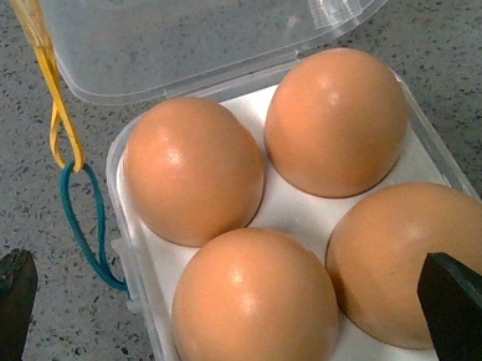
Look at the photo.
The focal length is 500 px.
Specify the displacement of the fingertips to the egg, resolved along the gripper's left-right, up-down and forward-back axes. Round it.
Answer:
1 centimeter right, 2 centimeters down, 0 centimeters forward
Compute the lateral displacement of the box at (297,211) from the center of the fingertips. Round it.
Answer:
3 centimeters right
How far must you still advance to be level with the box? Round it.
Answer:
4 centimeters
